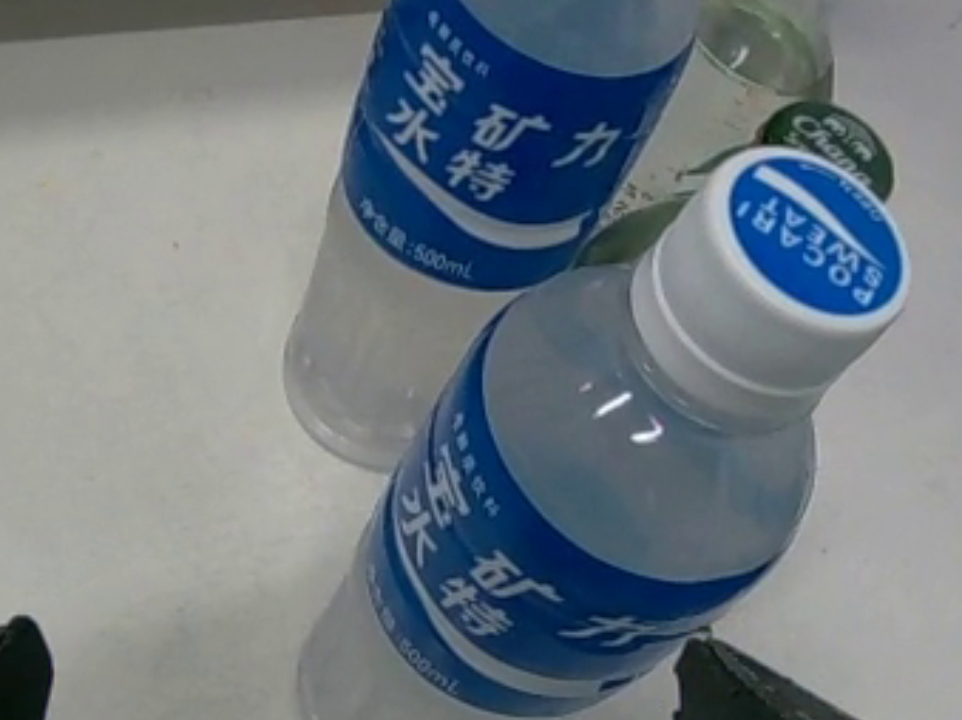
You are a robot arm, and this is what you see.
> am I lined up on the green-capped bottle at (818,128) to within 2 in
True or false?
False
> Is the Pocari Sweat bottle at (605,477) still farther away than 2 in along the line the tool tip is pointing? True or false?
False
> Gripper aimed at the Pocari Sweat bottle at (605,477), within 0.8 in? True or false?
False
> In the approach direction, what's the distance between the fingertips and the green-capped bottle at (818,128)? Tell me briefly.
The axial distance from the jaws to the green-capped bottle at (818,128) is 4.4 in.
